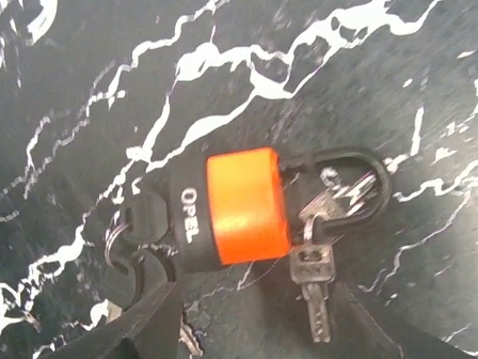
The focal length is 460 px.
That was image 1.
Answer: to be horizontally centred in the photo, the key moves left.
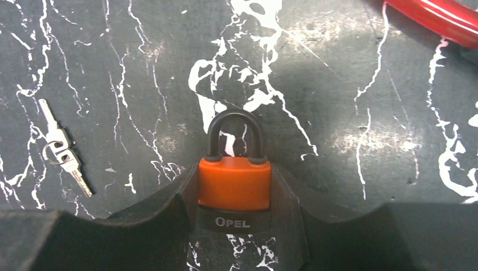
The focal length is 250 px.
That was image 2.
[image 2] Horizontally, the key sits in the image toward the left.
